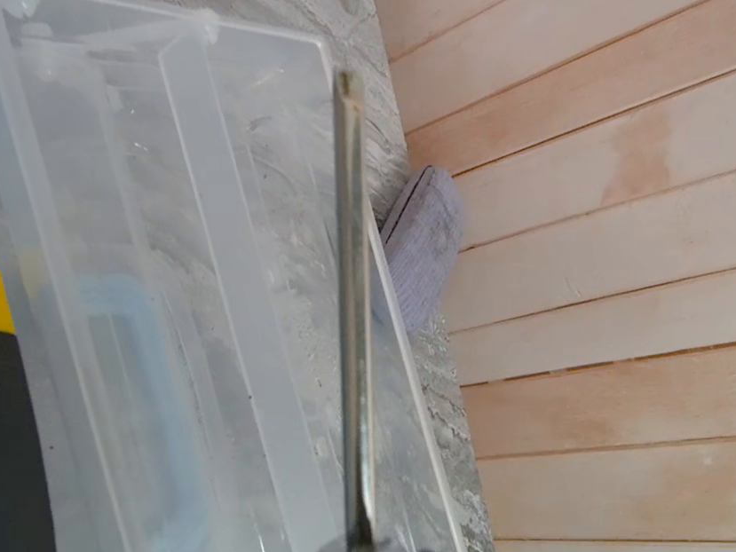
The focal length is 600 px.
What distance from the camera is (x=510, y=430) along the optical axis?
0.568 meters

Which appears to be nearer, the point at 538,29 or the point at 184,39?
the point at 184,39

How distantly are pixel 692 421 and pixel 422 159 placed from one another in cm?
31.8

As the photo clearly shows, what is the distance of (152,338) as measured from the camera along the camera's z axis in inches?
11.38

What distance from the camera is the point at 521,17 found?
0.528 meters

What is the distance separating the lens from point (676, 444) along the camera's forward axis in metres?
0.490

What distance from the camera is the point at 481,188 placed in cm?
56.3

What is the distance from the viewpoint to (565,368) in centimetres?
53.5

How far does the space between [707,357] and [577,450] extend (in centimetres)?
13.2

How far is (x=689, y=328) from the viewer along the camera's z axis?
0.478 metres

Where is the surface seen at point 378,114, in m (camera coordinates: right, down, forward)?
(0.008, -0.127, 0.497)

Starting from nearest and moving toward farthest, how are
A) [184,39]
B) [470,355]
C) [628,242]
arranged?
[184,39], [628,242], [470,355]

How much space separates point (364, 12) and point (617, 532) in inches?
18.62

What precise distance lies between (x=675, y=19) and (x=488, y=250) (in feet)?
0.763

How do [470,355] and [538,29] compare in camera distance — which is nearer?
[538,29]

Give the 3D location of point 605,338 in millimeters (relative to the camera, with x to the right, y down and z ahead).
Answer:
(201, 49, 514)

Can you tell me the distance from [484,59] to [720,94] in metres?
0.197

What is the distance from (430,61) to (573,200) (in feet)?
0.623

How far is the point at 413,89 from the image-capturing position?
59.3 centimetres

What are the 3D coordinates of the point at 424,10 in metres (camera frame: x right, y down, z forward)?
(0.055, -0.245, 0.578)

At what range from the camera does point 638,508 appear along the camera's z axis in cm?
51.0

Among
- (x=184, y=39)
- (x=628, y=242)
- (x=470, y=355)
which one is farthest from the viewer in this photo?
(x=470, y=355)

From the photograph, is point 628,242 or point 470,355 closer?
point 628,242
